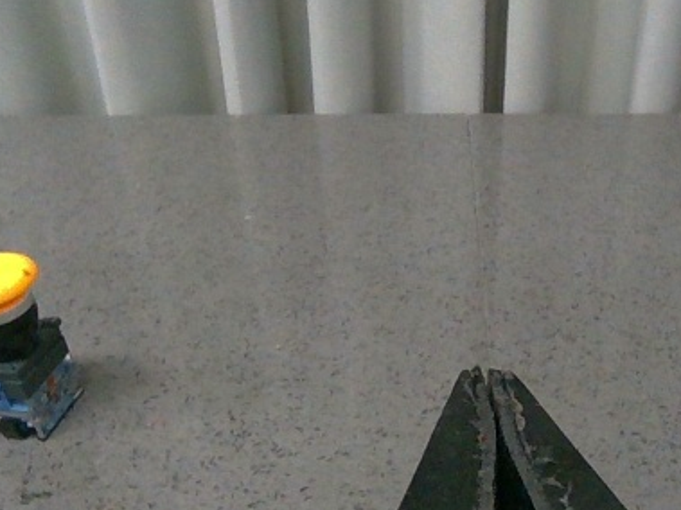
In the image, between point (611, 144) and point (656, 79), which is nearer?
point (611, 144)

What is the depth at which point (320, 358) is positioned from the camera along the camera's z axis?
1.200 ft

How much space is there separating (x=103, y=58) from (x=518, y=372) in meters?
0.505

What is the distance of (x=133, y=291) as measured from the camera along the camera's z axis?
0.428 metres

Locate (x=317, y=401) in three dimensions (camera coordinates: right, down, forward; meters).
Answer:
(-0.010, 0.068, 0.339)

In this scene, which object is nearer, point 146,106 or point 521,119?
point 521,119

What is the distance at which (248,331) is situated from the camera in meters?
0.389

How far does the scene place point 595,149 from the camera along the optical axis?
1.847 feet

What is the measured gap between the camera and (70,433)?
0.334 m

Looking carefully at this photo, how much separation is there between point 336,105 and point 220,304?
316 mm

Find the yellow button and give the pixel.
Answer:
(0, 343)

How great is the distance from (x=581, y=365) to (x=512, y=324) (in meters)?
0.045

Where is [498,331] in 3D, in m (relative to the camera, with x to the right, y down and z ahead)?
(0.084, 0.040, 0.373)

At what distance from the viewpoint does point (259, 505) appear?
0.291 meters

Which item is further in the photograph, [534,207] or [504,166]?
[504,166]

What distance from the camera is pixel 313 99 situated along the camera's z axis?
69.3 centimetres

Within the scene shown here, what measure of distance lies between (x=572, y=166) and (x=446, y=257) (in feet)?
0.550

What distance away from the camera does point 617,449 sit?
0.299 m
